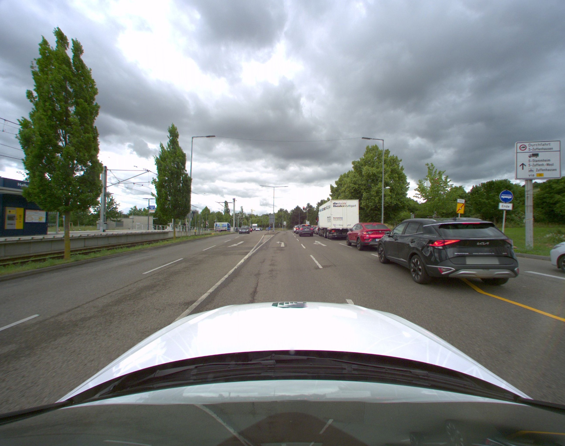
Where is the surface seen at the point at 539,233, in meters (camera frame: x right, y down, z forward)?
(33.02, 1.55, 27.60)

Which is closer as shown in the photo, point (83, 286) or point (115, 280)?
point (83, 286)

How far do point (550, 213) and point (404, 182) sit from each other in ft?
120

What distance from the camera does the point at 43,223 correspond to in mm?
15078

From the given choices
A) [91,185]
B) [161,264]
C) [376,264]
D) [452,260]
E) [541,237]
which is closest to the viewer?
[452,260]

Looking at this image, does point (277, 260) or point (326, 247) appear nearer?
point (277, 260)

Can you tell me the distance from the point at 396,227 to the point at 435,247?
7.71 feet

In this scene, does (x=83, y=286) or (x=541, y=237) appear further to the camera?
(x=541, y=237)

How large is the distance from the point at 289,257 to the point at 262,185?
45.1 m

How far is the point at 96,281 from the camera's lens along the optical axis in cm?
585

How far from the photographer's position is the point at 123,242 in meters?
20.5

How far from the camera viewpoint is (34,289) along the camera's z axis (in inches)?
205

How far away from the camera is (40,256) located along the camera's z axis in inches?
482

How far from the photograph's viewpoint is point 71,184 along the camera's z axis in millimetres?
9546

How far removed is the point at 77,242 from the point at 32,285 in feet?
45.3

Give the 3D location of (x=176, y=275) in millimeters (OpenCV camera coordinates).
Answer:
(-3349, 1608, 6444)

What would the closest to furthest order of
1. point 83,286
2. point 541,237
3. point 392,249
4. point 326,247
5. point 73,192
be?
point 83,286, point 392,249, point 73,192, point 326,247, point 541,237

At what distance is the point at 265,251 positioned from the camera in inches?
468

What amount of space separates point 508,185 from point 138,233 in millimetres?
61226

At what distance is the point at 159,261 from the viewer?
894 centimetres

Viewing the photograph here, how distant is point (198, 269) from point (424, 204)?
18368mm

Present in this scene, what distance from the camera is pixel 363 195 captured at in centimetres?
2632

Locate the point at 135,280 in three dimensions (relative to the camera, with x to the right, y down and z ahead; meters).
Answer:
(-4.23, 1.61, 5.90)
